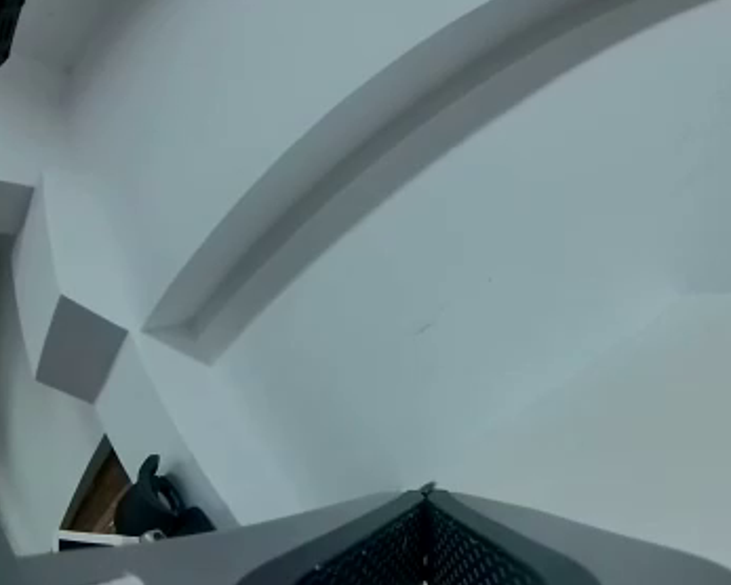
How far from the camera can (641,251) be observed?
512 mm

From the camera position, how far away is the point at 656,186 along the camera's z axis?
50.1cm

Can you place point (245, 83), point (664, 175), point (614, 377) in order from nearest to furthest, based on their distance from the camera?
point (614, 377) < point (664, 175) < point (245, 83)

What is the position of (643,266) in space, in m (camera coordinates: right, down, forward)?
(0.566, -0.074, 0.509)

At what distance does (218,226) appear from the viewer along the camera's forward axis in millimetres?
687

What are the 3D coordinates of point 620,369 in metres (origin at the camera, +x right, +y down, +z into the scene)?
(0.449, 0.128, 0.440)

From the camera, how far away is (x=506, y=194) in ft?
2.04

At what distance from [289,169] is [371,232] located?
0.22 m

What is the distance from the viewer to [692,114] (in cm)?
46.3

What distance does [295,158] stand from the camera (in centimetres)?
66.2

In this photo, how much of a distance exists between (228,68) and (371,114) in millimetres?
395

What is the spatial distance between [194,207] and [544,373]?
2.801ft

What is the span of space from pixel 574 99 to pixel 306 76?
574mm

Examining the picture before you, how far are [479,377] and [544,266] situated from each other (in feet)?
0.90

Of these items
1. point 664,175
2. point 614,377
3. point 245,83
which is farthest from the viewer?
point 245,83

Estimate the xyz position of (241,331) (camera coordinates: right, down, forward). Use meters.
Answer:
(-0.335, 0.098, 0.852)

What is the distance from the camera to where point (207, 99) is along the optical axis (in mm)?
731

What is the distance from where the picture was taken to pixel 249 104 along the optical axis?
67.5cm

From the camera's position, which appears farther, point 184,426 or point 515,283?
point 184,426

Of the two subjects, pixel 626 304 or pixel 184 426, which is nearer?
pixel 626 304

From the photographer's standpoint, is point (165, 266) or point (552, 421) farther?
point (165, 266)

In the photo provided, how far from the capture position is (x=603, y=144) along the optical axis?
21.54 inches

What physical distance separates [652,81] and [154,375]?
1.39m
